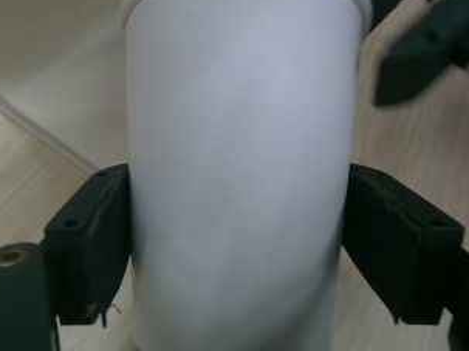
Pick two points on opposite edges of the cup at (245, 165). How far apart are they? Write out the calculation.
Real span ≈ 5.3 cm
Opposite edges: (129, 165), (349, 165)
Span in pixels = 349 − 129 = 220 px
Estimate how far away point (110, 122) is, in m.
0.17
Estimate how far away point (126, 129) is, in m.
0.17
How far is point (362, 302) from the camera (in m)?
0.14
